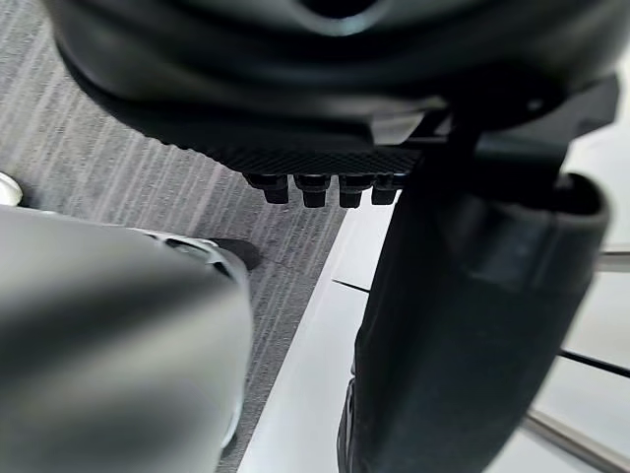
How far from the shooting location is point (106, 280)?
156mm

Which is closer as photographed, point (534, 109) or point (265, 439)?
point (534, 109)

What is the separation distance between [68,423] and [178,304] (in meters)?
0.084

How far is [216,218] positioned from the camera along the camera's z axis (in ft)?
1.959

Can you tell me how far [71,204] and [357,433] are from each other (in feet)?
2.257

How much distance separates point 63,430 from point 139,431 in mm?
31

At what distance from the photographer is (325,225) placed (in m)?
0.644

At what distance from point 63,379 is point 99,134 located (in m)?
0.613

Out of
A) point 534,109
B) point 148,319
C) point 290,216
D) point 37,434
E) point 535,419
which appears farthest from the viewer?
point 290,216

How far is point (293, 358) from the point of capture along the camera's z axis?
21.90 inches

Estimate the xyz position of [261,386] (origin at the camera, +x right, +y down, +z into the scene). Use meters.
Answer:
(-0.142, 0.286, 0.622)

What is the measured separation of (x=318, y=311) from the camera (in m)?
0.537

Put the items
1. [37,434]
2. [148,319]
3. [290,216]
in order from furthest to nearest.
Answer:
[290,216] → [148,319] → [37,434]

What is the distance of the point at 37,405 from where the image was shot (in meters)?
0.095

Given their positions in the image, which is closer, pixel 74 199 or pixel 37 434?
pixel 37 434

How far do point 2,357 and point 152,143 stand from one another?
0.579 m

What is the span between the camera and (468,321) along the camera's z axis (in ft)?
0.151

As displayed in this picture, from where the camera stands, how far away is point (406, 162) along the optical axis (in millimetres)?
65

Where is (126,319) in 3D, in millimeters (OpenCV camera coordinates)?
(-100, 34, 145)

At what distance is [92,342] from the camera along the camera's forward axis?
124 mm

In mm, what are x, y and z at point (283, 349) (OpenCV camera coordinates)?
(-95, 210, 630)

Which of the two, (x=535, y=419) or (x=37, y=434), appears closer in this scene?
(x=37, y=434)

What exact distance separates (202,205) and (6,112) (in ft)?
1.217
